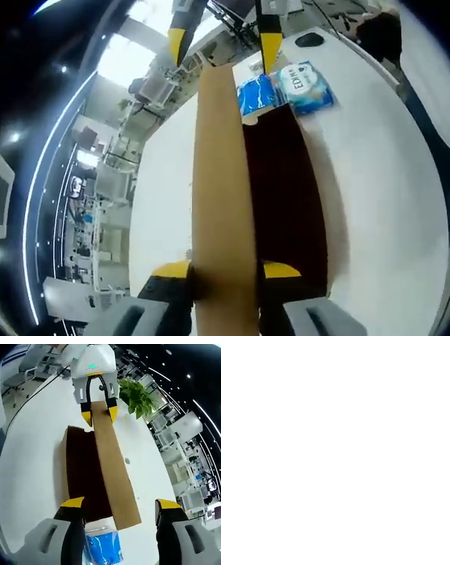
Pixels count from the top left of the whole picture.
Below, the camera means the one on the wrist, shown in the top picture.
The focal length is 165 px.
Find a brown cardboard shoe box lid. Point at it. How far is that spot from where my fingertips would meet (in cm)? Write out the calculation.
Where the fingertips would meet: at (219, 252), depth ≈ 12.4 cm
Brown cardboard shoe box lid: at (223, 211), depth ≈ 11.0 cm
Ahead = object depth - fingertip depth = 11.0 - 12.4 = -1.4 cm
Right of the fingertips ≈ 0.3 cm
Down from the fingertips ≈ -3.5 cm
Total distance = √(ahead² + right² + down²) = √((-1.4)² + 0.3² + (-3.5)²) = 3.8 cm
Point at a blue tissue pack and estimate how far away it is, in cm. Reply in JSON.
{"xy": [290, 87], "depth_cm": 27.0}
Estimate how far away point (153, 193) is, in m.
0.70
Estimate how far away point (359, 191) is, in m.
0.20
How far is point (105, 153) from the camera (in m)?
2.69
